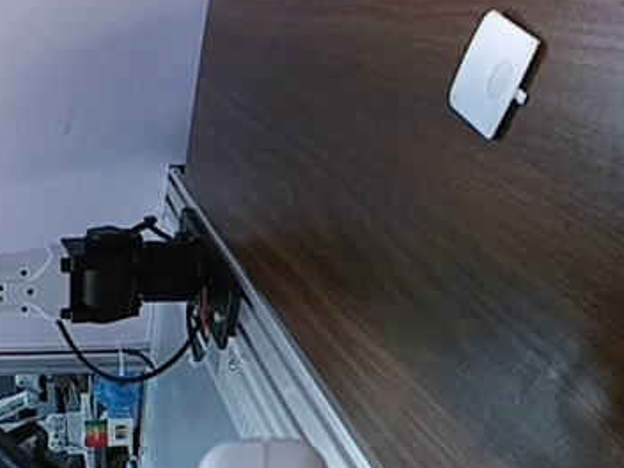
1. What is the depth value of point x=614, y=103 (cm)? No need to be exact.
19
2. please estimate depth for point x=226, y=77
(in cm) No need to be exact.
59
3. What depth would a depth sensor at the camera report for point x=80, y=408 (cm)? No need to be exact.
134
4. depth from camera for point x=286, y=218
(in cm) No need to be exact.
45
